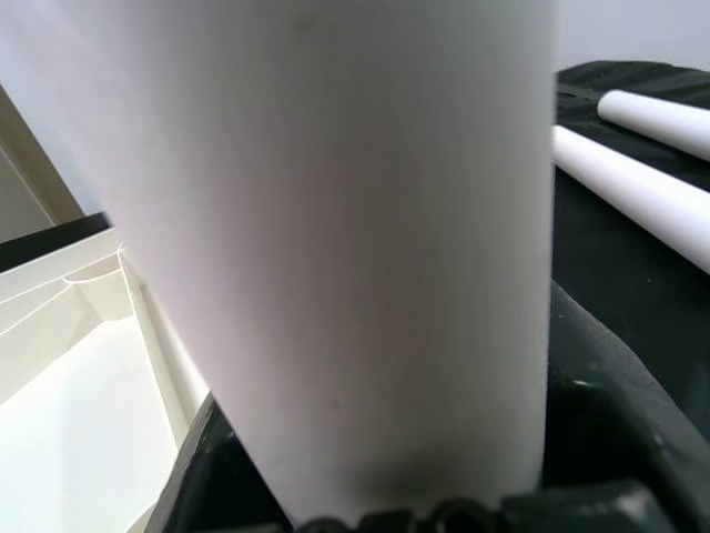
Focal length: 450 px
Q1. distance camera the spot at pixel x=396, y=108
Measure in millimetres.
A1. 46 mm

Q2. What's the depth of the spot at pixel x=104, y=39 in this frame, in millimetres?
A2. 42 mm

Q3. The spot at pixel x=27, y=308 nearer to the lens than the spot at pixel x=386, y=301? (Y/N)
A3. N

